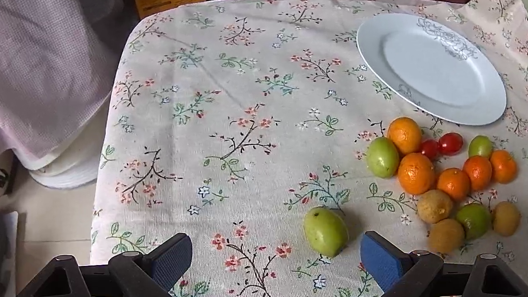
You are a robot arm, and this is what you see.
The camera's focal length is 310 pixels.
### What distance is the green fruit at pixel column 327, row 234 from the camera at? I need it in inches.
7.7

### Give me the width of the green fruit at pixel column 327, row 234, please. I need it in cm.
3.4

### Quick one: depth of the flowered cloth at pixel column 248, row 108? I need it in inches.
11.3

